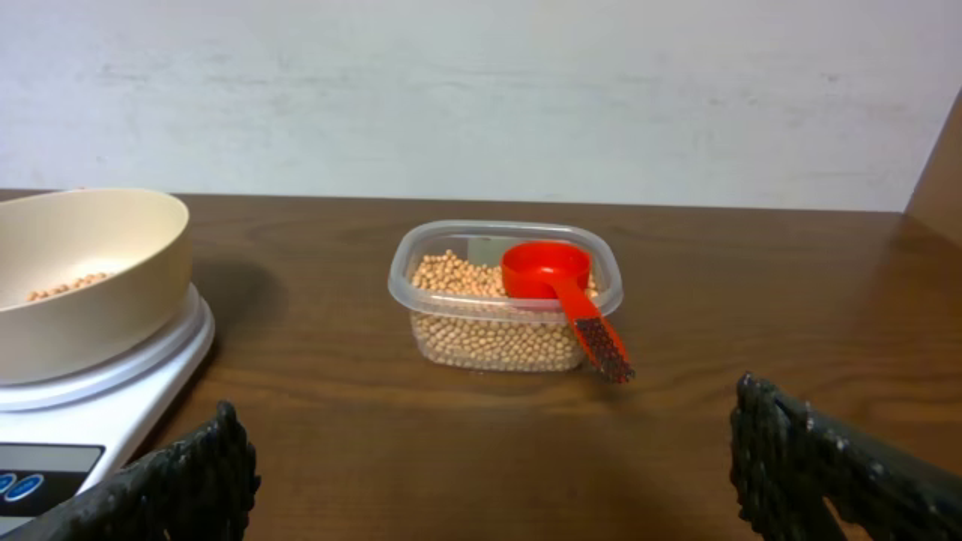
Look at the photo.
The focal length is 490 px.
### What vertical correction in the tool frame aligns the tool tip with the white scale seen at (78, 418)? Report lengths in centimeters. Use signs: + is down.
12

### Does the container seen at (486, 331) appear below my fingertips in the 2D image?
no

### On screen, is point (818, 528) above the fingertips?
no

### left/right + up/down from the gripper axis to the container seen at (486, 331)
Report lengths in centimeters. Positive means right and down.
(1, 10)

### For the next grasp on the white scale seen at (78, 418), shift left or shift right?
left

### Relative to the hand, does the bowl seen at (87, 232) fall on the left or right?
left

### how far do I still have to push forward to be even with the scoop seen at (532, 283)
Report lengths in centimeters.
23

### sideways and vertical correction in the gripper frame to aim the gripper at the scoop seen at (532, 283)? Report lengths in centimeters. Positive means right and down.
(4, 8)

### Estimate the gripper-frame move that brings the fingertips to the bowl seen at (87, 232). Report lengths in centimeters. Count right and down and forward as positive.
(-30, 6, 27)

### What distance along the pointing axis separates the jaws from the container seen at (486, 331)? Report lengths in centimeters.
21

